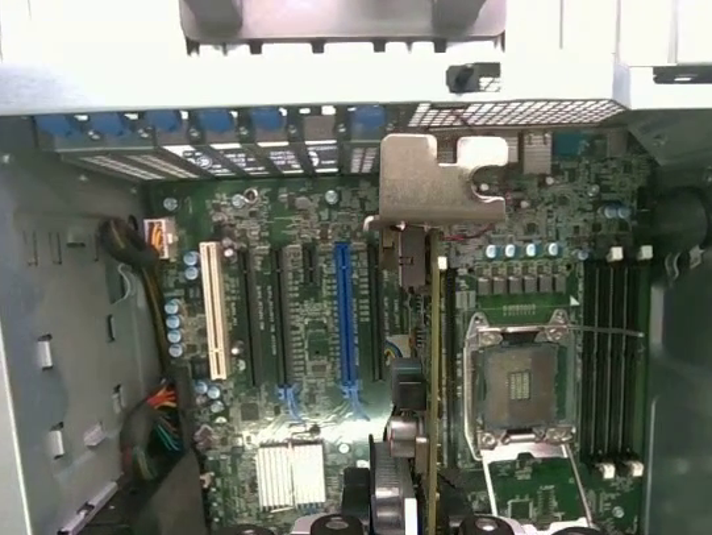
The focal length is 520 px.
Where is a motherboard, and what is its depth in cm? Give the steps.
Position in the image: (295, 303)
Edges: (168, 331), (643, 335)
Apparent size = √((643 − 168)² + (335 − 331)²) = 475 px
Actual size ≈ 31.4 cm
Distance from the camera = focal length × actual size ÷ apparent size = 520 × 31.4 ÷ 475 = 34.4 cm
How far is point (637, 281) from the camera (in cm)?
34.4
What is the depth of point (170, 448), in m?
0.314
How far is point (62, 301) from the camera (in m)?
0.228
